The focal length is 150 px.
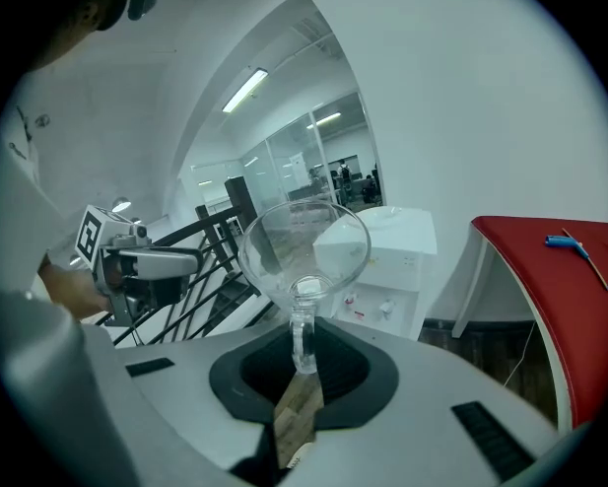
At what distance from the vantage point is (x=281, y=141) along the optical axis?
2.82 meters

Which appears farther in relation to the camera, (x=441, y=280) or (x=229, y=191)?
(x=229, y=191)

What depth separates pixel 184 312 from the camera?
1882 mm

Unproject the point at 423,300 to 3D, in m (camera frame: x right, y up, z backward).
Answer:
(0.259, -0.123, -0.259)

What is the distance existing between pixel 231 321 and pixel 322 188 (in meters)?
2.69

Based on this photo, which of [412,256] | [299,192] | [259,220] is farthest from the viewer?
[299,192]

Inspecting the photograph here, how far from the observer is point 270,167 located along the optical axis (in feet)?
10.62

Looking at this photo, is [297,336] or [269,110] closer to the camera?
[297,336]

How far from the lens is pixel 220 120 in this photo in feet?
7.87

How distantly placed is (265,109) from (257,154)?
105.7 centimetres

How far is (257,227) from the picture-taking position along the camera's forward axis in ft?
0.38

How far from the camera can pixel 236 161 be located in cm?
361.4

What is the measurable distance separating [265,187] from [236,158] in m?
1.23

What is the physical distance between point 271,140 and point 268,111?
0.62 m

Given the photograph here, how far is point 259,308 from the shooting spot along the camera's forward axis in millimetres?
1333

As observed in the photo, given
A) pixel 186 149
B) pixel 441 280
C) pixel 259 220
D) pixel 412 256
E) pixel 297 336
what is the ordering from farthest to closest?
pixel 186 149
pixel 441 280
pixel 412 256
pixel 259 220
pixel 297 336

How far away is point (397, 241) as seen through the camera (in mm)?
273

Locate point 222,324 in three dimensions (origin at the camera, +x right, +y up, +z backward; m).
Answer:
(-0.788, -0.780, -1.220)

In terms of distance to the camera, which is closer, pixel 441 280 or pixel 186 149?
pixel 441 280

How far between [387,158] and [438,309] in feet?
2.86

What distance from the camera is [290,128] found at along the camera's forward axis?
2570 millimetres

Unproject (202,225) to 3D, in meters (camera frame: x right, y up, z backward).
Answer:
(-0.807, 0.146, -1.046)

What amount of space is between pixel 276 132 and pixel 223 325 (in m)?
3.45
